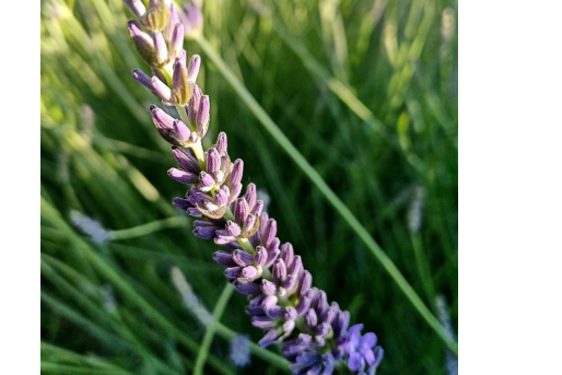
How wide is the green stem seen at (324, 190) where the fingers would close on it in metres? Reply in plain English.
For the green stem seen at (324, 190), the width is 0.002 m.

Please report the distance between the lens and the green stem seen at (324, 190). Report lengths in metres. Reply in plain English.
The camera is separated from the green stem seen at (324, 190) by 0.168 m.

